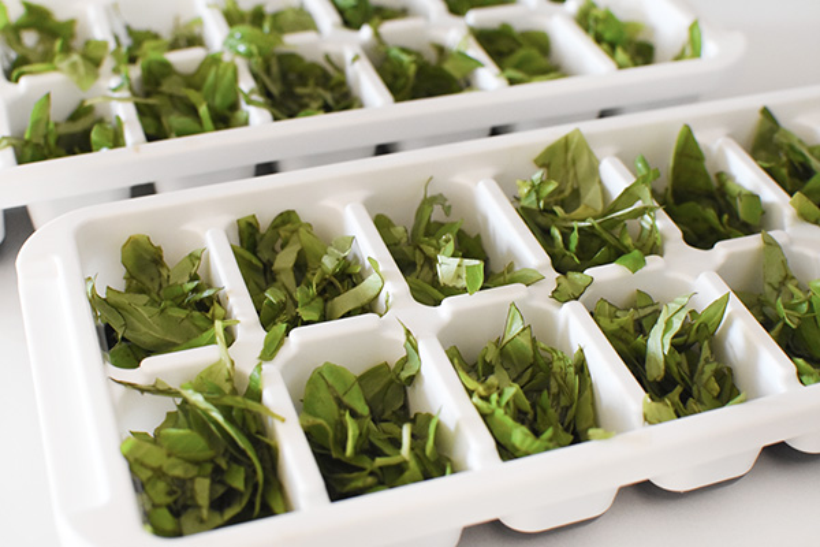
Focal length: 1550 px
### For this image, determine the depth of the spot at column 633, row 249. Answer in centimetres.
Around 37.1 cm

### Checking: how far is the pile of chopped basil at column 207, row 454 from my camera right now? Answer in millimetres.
Around 318 mm

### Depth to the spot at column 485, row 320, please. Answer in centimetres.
Around 35.4 cm

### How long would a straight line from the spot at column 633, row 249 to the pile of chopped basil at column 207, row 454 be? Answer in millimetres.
Around 117 mm

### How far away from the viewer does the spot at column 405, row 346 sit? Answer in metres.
Around 0.343 m

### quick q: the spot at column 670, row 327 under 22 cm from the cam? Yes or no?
No

